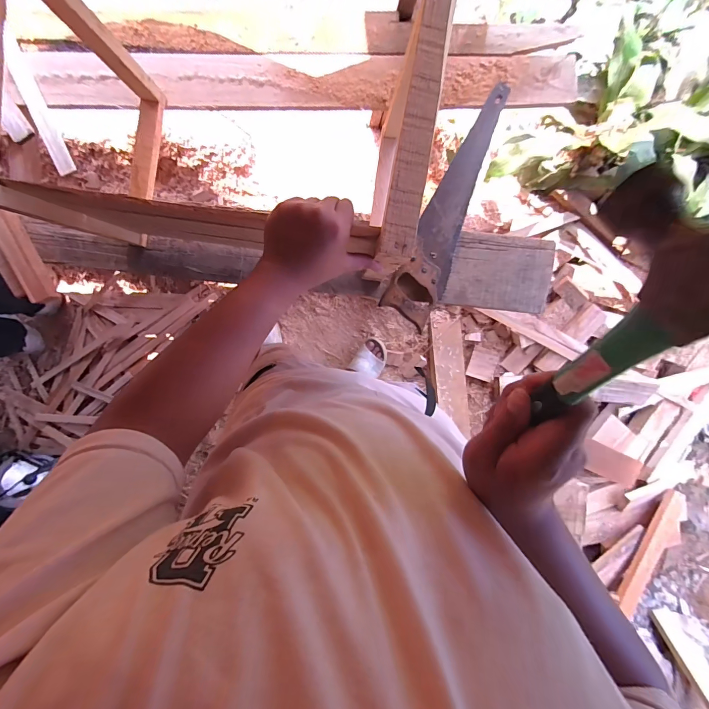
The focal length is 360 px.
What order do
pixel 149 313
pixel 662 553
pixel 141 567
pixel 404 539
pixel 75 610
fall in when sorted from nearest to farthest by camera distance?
pixel 75 610 → pixel 141 567 → pixel 404 539 → pixel 149 313 → pixel 662 553

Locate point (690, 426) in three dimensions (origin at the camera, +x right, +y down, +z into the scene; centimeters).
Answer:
(148.3, 31.8, 158.0)

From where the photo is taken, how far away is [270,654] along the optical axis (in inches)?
6.46

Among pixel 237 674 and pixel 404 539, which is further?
pixel 404 539

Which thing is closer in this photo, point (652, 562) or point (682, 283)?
point (682, 283)

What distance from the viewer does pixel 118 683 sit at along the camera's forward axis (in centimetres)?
15.0

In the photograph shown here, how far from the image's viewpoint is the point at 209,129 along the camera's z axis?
103.6 centimetres

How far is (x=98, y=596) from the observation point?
0.617ft

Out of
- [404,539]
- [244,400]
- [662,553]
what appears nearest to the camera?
[404,539]

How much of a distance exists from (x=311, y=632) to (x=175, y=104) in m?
0.867

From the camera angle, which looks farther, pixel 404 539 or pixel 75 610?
pixel 404 539

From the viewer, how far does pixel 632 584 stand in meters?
1.409

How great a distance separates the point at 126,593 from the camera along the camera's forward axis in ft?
0.617

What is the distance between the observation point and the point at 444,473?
1.070 ft

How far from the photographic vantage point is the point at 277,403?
527mm

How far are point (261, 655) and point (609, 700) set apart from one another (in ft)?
0.621

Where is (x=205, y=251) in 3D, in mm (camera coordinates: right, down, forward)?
(-301, -209, 723)

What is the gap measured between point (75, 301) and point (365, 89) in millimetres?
1264

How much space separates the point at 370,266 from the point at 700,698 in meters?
2.094

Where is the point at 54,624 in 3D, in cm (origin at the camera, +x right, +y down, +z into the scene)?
(-14.6, 13.1, 17.4)

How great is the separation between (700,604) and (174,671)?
230.5cm

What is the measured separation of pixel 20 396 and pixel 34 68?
1205 millimetres

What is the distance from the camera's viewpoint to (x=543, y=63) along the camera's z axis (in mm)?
715
